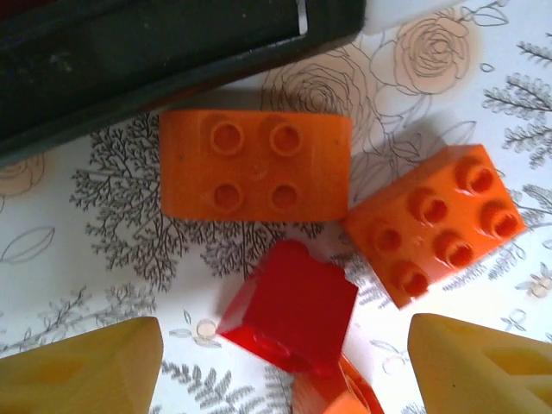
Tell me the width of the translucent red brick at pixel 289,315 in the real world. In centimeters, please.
Close to 3.7 centimeters.
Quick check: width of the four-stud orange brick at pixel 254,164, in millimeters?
31 millimeters
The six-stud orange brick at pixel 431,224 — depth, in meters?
Looks like 0.100 meters.
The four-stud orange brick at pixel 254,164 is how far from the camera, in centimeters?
Close to 9.6 centimeters.
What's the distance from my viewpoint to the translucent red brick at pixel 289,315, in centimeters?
It's 10.1 centimeters away.
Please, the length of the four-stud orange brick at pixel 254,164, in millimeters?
Looks like 58 millimeters.
